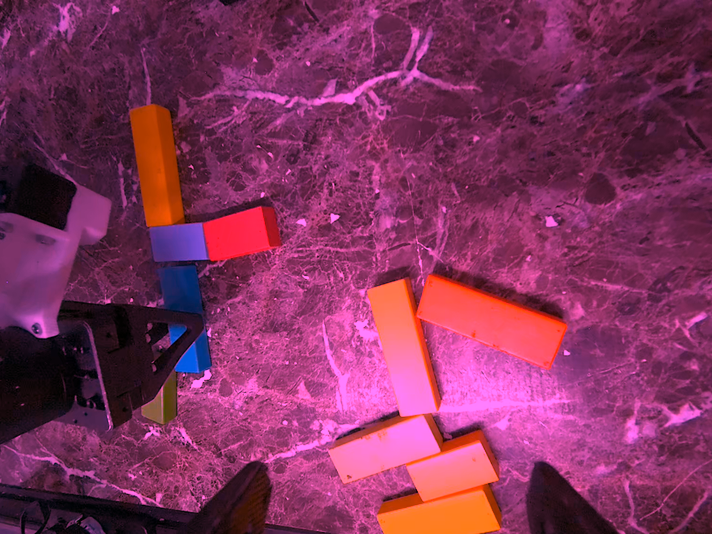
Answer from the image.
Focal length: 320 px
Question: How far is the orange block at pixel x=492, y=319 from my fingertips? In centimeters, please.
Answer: 12.6cm

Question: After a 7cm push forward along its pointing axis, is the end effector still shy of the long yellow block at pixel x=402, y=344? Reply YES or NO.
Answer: YES

